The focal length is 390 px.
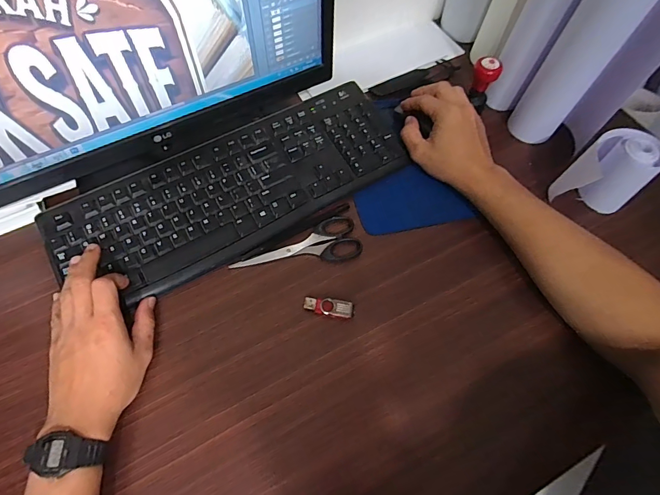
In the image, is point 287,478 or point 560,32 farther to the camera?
point 560,32

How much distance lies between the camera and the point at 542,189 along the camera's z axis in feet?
1.772

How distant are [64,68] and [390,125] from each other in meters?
0.375

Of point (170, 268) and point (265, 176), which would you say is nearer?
point (170, 268)

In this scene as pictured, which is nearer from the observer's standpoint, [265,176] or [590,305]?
[590,305]

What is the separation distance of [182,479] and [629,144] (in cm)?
57.6

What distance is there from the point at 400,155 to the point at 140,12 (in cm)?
32.3

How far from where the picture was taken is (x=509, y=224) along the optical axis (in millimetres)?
453

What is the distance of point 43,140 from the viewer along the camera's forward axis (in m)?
0.361

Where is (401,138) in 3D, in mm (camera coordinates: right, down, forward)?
(91, -140, 511)

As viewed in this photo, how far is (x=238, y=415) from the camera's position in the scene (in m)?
0.384

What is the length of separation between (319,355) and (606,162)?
0.404 metres

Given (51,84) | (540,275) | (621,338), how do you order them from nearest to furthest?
1. (51,84)
2. (621,338)
3. (540,275)

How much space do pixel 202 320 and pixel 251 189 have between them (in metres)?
0.164

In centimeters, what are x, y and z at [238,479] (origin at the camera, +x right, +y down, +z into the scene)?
(-8.5, 21.5, 35.7)

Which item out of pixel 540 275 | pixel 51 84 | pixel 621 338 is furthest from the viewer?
pixel 540 275

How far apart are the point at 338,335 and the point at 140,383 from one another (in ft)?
0.676

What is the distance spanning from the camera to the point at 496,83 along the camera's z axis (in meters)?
0.573

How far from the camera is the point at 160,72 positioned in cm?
37.1

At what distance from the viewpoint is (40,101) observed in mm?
333

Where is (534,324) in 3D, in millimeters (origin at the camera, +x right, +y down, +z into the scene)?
(225, 86, 448)

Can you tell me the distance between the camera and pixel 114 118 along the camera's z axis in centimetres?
38.2

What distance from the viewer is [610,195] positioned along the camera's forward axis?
0.509 meters
